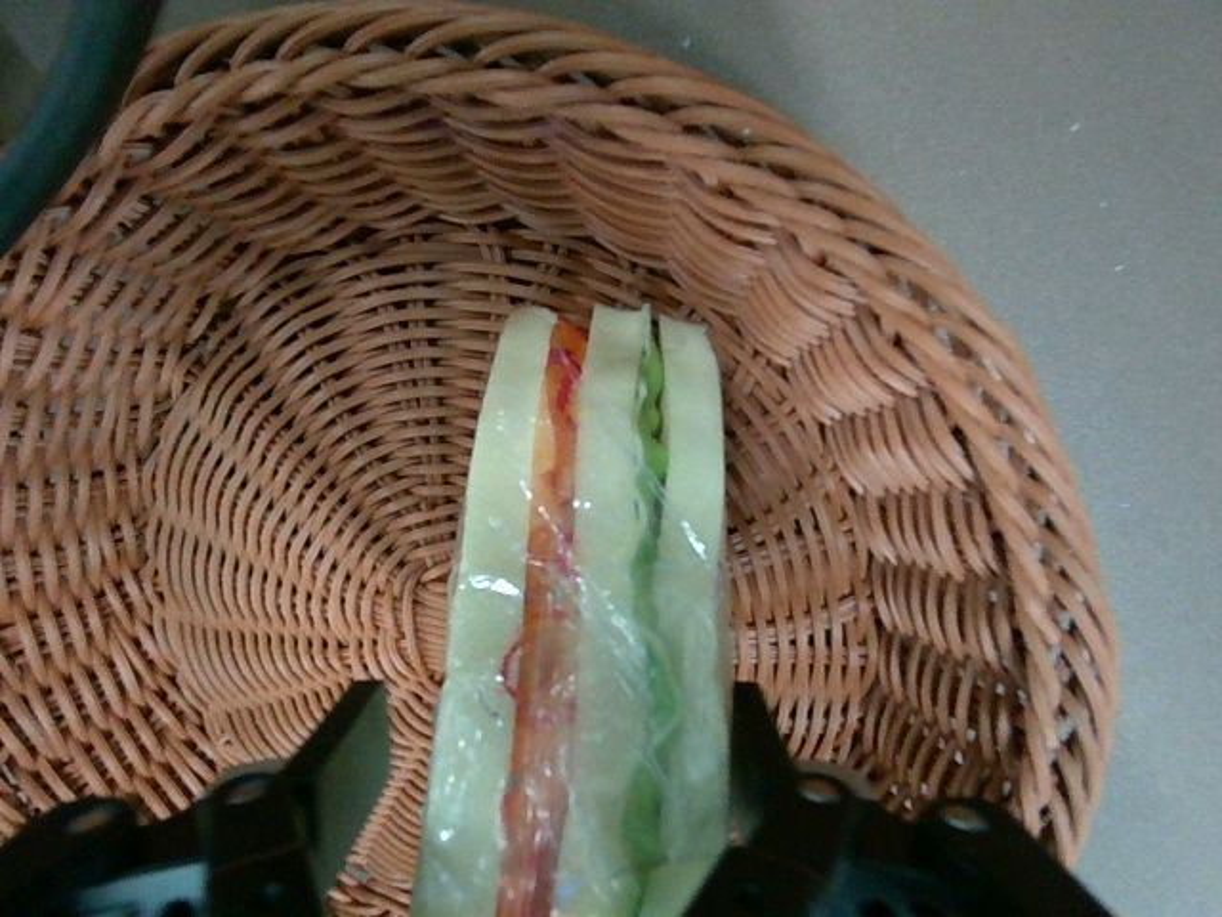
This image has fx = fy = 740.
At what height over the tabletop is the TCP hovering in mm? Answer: The tips are 55 mm up.
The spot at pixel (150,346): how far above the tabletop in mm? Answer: It's 17 mm up.
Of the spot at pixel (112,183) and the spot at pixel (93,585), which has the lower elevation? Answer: It's the spot at pixel (93,585).
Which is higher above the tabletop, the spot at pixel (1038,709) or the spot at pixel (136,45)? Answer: The spot at pixel (136,45) is higher.
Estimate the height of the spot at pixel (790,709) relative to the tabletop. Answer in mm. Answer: Its height is 16 mm.
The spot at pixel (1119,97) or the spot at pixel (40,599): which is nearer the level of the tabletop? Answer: The spot at pixel (1119,97) is lower.
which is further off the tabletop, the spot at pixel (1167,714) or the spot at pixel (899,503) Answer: The spot at pixel (899,503) is higher.
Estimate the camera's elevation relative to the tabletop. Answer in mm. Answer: It's 192 mm up.
